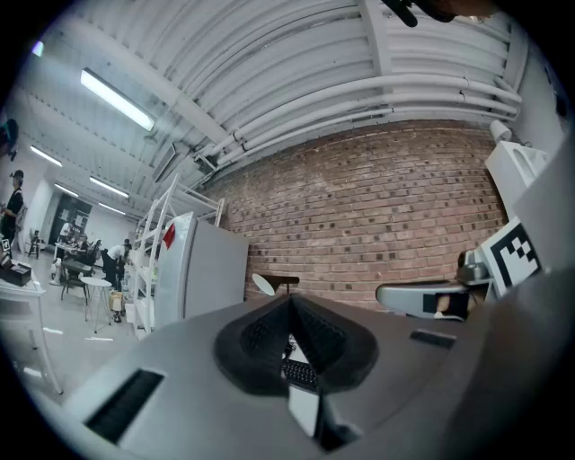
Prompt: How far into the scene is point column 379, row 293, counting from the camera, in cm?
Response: ~14.0 centimetres

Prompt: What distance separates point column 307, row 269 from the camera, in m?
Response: ~0.908 metres

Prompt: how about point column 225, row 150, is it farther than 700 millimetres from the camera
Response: yes

